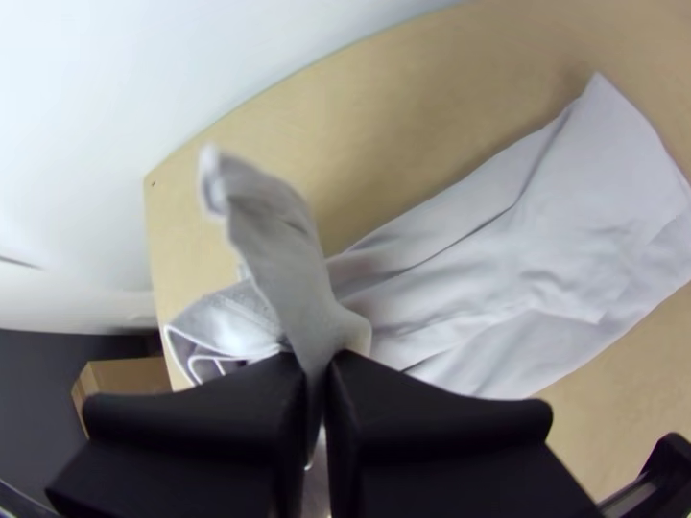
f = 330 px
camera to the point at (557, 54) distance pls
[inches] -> 10.2 in
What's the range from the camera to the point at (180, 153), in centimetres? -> 40.5 cm
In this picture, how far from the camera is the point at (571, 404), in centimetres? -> 21.1 cm
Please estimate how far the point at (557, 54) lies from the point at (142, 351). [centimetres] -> 169.9 cm
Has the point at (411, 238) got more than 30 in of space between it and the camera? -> no
